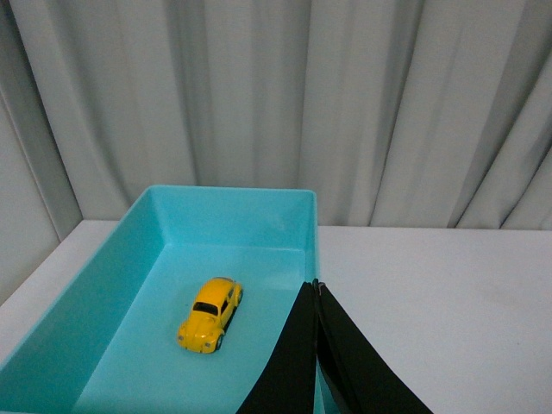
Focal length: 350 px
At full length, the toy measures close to 4 inches.
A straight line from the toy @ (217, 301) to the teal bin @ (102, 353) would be 5 inches long.
